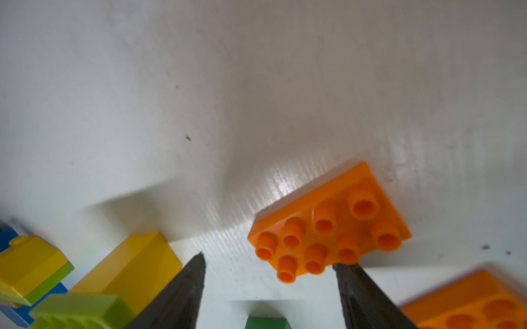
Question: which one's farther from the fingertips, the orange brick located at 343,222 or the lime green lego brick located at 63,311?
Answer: the lime green lego brick

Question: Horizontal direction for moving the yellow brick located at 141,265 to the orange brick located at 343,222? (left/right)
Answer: right

